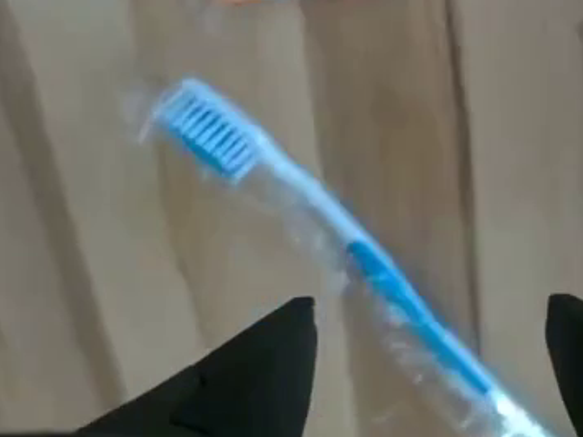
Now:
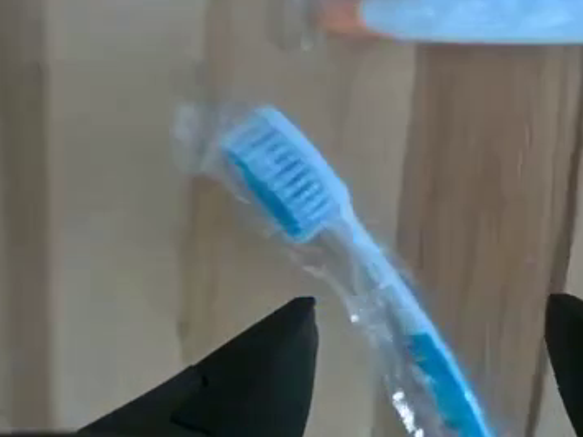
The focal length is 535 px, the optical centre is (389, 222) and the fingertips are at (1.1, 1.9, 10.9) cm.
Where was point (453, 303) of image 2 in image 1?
[377, 209]
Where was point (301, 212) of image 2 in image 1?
[227, 158]
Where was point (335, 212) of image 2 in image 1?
[258, 153]
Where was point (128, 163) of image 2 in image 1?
[102, 144]
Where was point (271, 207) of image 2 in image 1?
[203, 158]
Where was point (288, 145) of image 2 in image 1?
[208, 105]
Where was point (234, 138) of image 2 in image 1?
[166, 109]
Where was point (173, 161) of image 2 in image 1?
[127, 140]
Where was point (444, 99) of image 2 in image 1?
[329, 39]
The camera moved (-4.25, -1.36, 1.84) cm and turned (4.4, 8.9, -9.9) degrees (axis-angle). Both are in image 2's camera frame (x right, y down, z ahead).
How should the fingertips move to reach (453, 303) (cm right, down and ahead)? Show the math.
Match in image 1: (377, 209)
Lens distortion: small
With the camera's turn undone = (377, 209) rotated by (-4.4, -8.9, 9.9) degrees = (292, 241)
Disparity in x = 292 − 453 = -161 px
Pixels from centre = 292 − 389 = -97 px
Depth = (focal length × move right − pixels from centre × move ahead) / disparity = (535 × (-4.25) − (-97) × 1.84) / (-161) = (-2273.75 − (-178.48)) / (-161) = -2095.27 / (-161) = 13.0 cm
Right of the camera = (x − centre x) × depth / focal length = (453 − 389) × 13.0 / 535 = 1.6 cm
Down from the camera = (y − centre y) × depth / focal length = (303 − 222) × 13.0 / 535 = 2.0 cm
From the fingertips = (right, down, depth) − fingertips = (1.6, 2.0, 13.0) − (1.1, 1.9, 10.9) = (0.5, 0.1, 2.1) cm
Between the fingers? no
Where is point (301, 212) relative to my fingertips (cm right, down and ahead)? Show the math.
Match in image 1: (227, 158)
Lens distortion: small
With the camera's turn undone = (227, 158) rotated by (-4.4, -8.9, 9.9) degrees = (144, 161)
Disparity in x = 144 − 301 = -157 px
Pixels from centre = 144 − 389 = -245 px
Depth = (focal length × move right − pixels from centre × move ahead) / disparity = (535 × (-4.25) − (-245) × 1.84) / (-157) = (-2273.75 − (-450.8)) / (-157) = -1822.95 / (-157) = 11.6 cm
Right of the camera = (x − centre x) × depth / focal length = (301 − 389) × 11.6 / 535 = -1.9 cm
Down from the camera = (y − centre y) × depth / focal length = (212 − 222) × 11.6 / 535 = -0.2 cm
From the fingertips = (right, down, depth) − fingertips = (-1.9, -0.2, 11.6) − (1.1, 1.9, 10.9) = (-3.0, -2.1, 0.7) cm
Between the fingers? maybe
